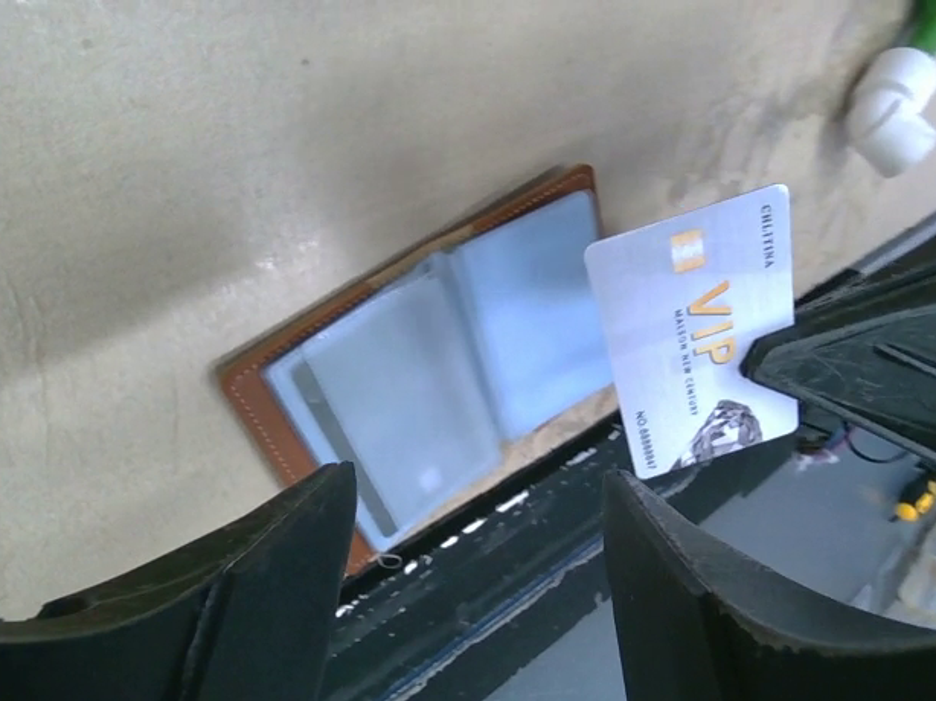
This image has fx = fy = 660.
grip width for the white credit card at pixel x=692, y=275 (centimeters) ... 5.3
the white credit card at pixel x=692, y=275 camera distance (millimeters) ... 171
